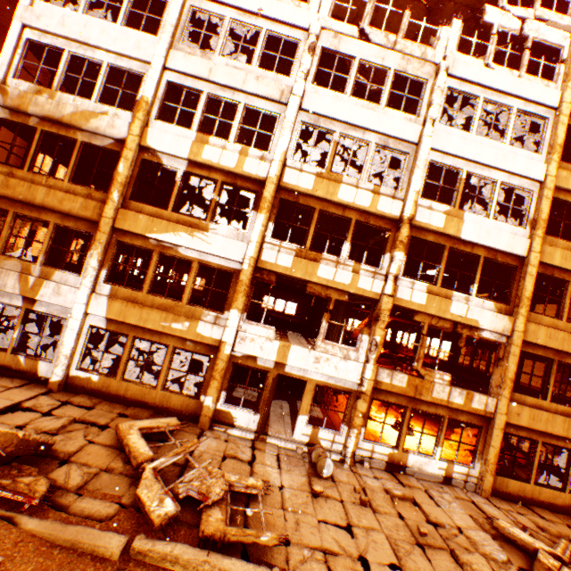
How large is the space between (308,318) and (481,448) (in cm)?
1596

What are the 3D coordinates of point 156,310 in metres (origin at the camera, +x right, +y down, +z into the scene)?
(-4.36, 0.86, 9.66)

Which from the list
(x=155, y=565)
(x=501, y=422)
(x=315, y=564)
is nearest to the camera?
(x=155, y=565)

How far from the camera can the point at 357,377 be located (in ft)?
32.7

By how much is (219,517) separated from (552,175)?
49.9 feet

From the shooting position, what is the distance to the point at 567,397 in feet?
82.3

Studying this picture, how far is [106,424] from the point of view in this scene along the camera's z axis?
26.7ft

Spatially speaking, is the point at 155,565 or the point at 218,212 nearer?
the point at 155,565

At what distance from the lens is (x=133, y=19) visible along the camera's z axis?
1249 cm

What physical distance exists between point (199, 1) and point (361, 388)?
15.2m

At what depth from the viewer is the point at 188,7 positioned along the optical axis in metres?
10.5

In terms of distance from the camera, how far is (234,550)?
523cm

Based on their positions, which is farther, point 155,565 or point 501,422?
point 501,422

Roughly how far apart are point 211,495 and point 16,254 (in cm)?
1303

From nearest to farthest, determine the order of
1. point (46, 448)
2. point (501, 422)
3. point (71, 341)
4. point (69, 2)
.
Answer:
point (46, 448) < point (71, 341) < point (501, 422) < point (69, 2)

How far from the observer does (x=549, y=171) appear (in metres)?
10.8

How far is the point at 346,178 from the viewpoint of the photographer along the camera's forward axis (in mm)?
10477

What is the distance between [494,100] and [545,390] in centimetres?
1114

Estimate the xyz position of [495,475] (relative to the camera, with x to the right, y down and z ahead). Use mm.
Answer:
(7526, 6791, 10227)

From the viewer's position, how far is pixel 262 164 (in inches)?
401

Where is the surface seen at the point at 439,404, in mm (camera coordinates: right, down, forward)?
(5517, 4270, 10234)

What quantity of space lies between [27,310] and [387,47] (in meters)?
16.1
